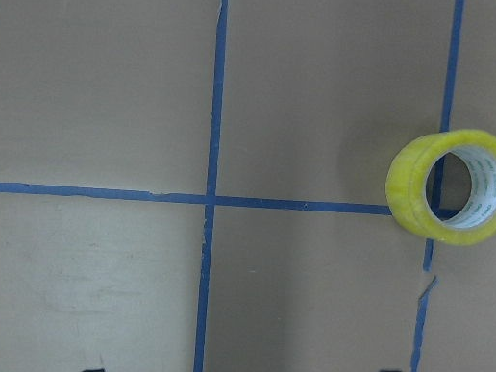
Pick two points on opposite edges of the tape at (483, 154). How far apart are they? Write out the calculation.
Actual size ~ 10.6 cm
Edges: (446, 133), (446, 242)
Size in pixels = 242 - 133 = 109 px
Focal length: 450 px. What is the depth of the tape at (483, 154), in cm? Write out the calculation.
Distance from the camera = focal length * actual size / size in pixels = 450 * 10.6 / 109 = 43.8 cm
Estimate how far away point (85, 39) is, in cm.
44.8
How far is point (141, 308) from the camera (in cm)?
48.0
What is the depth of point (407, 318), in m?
0.49
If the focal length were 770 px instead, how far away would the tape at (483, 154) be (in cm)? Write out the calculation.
Distance from the camera = focal length * actual size / size in pixels = 770 * 10.6 / 109 = 74.9 cm
